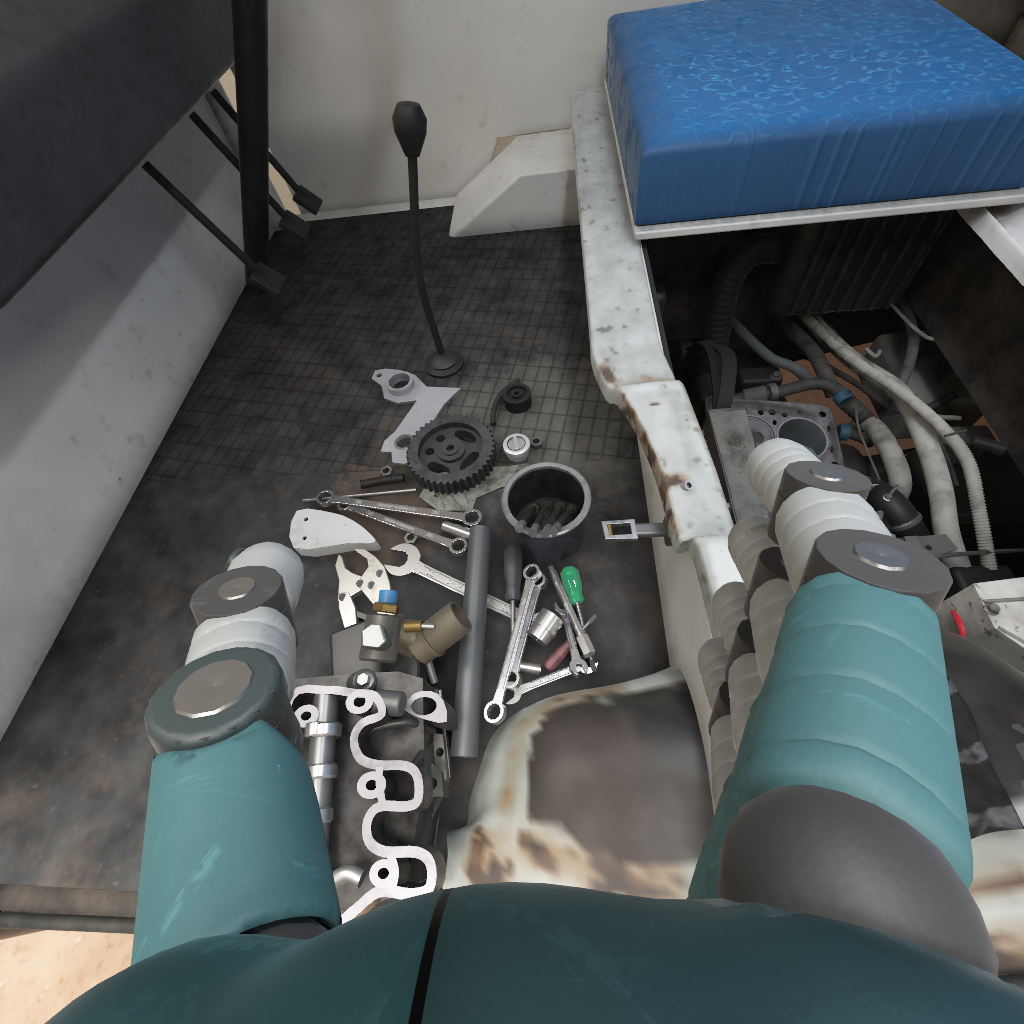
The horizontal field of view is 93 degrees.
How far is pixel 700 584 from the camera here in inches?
15.10

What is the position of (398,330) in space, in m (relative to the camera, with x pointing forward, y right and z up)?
(0.893, -0.210, 0.336)

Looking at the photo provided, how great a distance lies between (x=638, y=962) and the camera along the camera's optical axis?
0.029 m

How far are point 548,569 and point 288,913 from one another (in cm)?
54.3

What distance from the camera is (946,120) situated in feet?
1.727

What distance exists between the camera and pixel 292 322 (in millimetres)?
944

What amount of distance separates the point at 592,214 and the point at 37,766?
3.206 feet

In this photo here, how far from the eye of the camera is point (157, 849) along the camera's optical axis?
6.8 centimetres

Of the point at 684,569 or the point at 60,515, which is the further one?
the point at 60,515

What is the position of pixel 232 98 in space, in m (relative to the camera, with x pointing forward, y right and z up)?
(2.035, -1.180, 1.746)

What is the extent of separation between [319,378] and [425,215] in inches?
21.18

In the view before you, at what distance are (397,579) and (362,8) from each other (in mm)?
1057

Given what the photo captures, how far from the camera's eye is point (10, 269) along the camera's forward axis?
0.439 metres

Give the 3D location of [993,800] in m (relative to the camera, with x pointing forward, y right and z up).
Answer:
(0.354, 0.354, -0.212)

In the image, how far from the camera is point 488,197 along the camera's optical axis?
0.985 metres

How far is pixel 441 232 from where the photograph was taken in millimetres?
1061

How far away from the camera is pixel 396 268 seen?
39.55 inches

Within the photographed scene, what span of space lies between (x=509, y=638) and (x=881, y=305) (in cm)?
86.5

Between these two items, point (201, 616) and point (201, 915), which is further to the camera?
point (201, 616)

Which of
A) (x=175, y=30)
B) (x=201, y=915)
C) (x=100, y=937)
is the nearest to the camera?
(x=201, y=915)

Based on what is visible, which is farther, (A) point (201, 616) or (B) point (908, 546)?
(A) point (201, 616)

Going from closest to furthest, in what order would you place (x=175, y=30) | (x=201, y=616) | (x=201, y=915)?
(x=201, y=915) → (x=201, y=616) → (x=175, y=30)

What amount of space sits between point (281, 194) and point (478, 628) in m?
2.696
